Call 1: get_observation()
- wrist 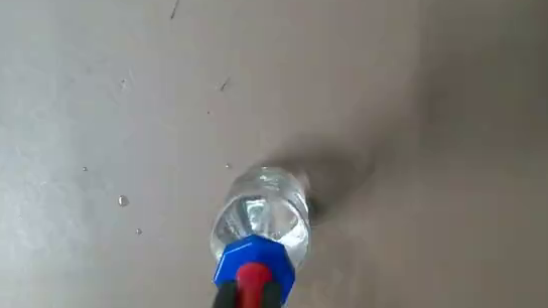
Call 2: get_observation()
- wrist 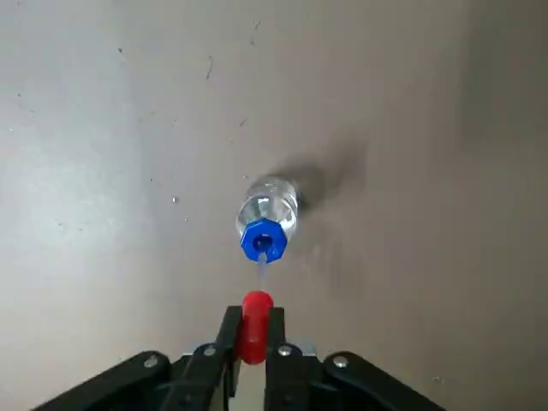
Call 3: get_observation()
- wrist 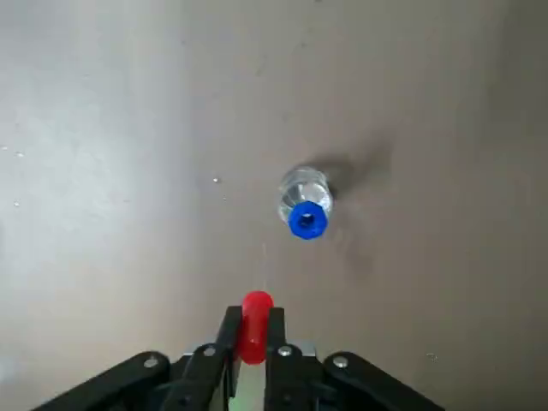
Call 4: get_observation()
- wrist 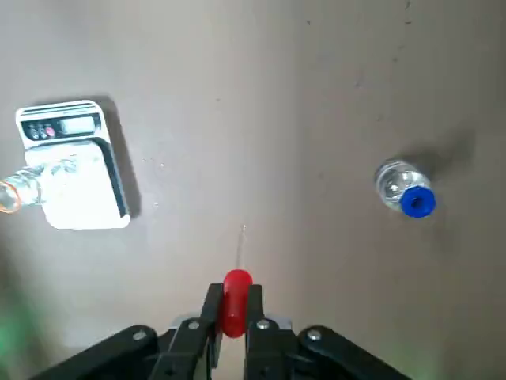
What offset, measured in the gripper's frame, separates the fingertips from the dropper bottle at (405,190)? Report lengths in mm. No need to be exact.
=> 180 mm to the right, then 33 mm up, then 195 mm forward
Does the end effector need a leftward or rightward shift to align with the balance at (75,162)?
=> left
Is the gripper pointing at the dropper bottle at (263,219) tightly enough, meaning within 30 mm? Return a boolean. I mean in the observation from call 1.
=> true
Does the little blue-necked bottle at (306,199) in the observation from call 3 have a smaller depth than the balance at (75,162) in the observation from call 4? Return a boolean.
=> true
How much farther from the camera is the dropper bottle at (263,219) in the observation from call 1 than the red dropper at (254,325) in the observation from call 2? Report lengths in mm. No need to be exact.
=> 68 mm
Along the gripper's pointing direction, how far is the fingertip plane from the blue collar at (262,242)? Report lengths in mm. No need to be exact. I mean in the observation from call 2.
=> approximately 111 mm
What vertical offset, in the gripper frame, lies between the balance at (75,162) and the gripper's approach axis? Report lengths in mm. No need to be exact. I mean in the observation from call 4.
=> 62 mm up
